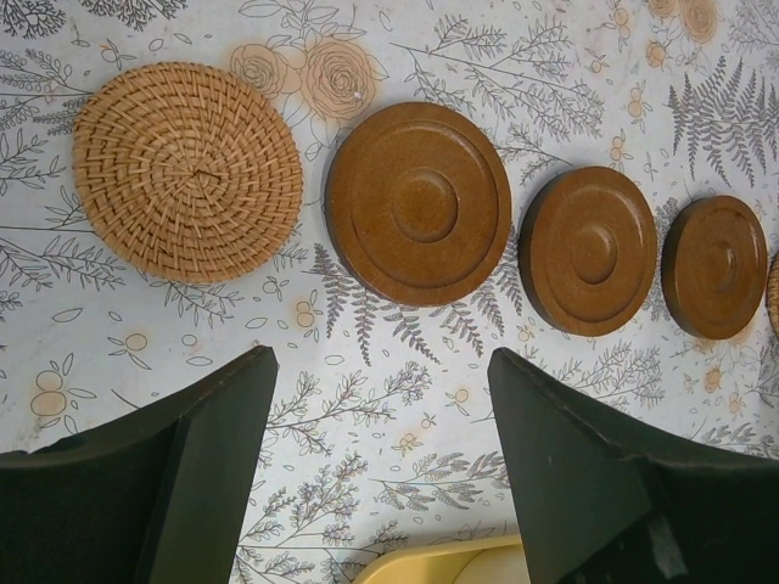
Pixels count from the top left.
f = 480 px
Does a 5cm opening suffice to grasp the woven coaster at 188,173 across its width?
no
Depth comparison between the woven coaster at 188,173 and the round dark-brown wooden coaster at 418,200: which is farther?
the round dark-brown wooden coaster
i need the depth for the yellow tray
27.9cm
